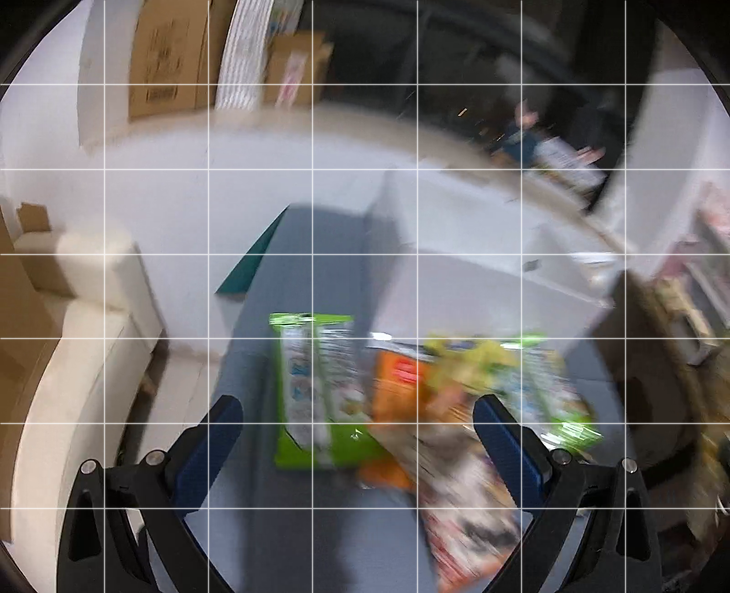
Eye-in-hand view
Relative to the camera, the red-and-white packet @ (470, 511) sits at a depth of 0.134 m.
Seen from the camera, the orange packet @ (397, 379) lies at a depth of 0.247 m.
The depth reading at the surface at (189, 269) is 0.553 m.
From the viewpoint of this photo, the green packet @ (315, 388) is 0.223 m away.
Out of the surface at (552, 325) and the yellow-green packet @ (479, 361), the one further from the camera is the surface at (552, 325).
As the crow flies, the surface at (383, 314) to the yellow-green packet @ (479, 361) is 0.096 m.
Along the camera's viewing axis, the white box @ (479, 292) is 0.233 m out.
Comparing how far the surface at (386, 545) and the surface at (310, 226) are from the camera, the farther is the surface at (310, 226).
